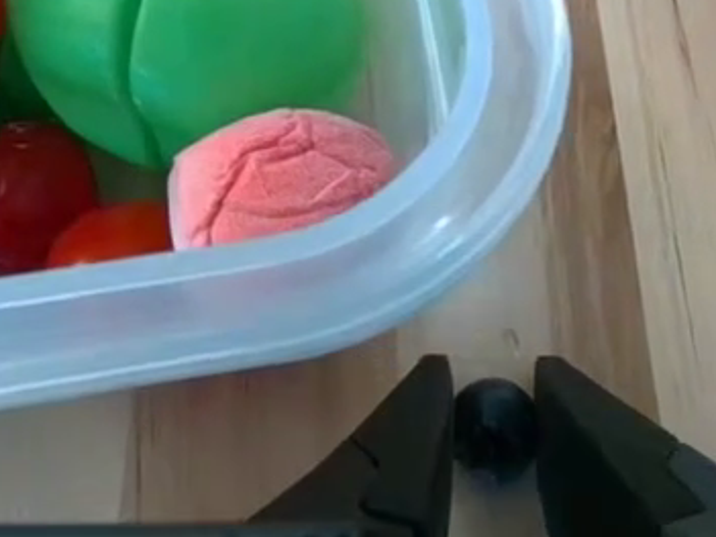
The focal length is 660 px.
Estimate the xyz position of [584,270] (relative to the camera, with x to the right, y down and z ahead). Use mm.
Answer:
(38, 0, 106)

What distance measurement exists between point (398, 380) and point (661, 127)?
0.217 feet

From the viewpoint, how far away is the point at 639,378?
10.0 cm

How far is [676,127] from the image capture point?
114 mm

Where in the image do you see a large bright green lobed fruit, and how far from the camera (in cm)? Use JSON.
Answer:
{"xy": [184, 7], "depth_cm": 9.0}

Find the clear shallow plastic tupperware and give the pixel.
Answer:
(488, 148)

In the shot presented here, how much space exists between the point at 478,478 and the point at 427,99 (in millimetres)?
64

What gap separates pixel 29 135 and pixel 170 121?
2.5 centimetres

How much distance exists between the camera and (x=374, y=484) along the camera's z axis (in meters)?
0.064

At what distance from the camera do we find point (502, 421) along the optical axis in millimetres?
95

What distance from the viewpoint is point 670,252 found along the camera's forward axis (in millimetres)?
107

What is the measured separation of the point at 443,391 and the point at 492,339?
0.67 inches

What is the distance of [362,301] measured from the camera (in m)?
0.075

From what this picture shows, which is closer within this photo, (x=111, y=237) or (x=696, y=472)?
(x=696, y=472)

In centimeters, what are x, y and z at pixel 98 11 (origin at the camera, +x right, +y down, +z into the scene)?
(-3.3, -3.3, 9.1)

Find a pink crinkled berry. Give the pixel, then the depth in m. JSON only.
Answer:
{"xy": [282, 178], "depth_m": 0.086}

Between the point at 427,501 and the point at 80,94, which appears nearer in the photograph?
the point at 427,501

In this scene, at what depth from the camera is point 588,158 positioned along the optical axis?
113 mm

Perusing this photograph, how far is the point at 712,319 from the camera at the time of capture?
0.103 m

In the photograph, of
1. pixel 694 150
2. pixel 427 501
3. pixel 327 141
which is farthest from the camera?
pixel 694 150
